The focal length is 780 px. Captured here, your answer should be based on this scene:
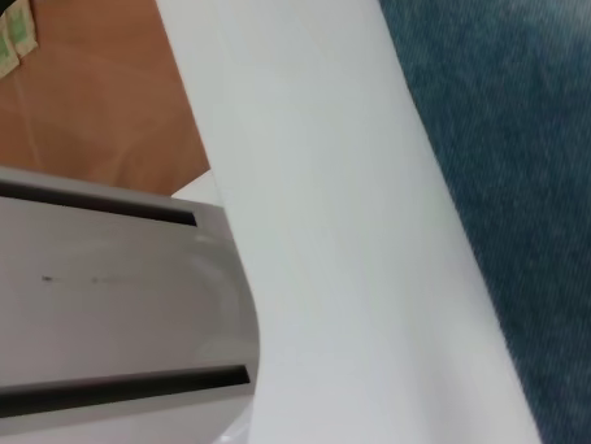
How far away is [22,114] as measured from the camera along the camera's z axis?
1.48m

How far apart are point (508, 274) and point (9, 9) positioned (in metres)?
1.50

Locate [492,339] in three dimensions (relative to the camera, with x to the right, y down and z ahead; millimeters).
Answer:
(53, 32, 215)

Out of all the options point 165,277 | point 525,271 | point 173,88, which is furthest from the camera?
point 173,88

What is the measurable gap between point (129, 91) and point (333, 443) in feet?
3.88

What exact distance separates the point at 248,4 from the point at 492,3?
8.7 cm

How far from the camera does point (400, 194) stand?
0.764 feet

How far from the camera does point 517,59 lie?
219mm

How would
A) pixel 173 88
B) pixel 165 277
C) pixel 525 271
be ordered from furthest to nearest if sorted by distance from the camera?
pixel 173 88, pixel 165 277, pixel 525 271

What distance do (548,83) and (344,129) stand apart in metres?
0.06

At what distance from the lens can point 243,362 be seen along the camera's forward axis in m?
0.65

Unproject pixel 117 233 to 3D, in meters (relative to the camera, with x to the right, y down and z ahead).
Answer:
(-0.136, 0.008, 0.600)

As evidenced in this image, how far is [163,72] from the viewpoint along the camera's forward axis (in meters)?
1.31

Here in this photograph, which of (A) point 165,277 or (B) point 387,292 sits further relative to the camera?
(A) point 165,277

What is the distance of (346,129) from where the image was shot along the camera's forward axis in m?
0.24

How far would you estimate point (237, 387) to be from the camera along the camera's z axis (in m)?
0.62

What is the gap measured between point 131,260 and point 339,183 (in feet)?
1.25

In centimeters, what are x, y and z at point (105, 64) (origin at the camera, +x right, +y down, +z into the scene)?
(-33.4, -27.8, 137.9)

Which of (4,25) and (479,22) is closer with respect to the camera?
(479,22)

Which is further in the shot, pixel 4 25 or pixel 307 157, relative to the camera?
pixel 4 25

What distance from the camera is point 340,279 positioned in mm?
241

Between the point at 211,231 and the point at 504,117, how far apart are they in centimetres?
51.9

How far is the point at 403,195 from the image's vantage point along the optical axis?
0.763 ft
